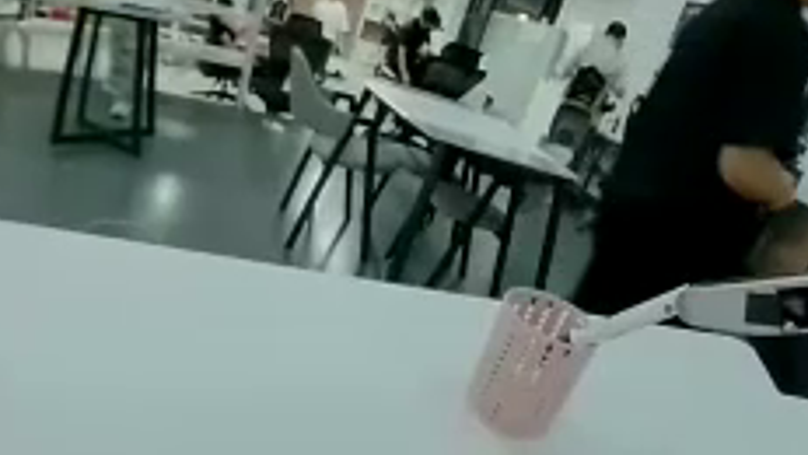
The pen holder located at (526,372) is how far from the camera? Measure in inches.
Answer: I'd say 16.6 inches.
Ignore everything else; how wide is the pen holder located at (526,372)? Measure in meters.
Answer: Looks like 0.079 meters.
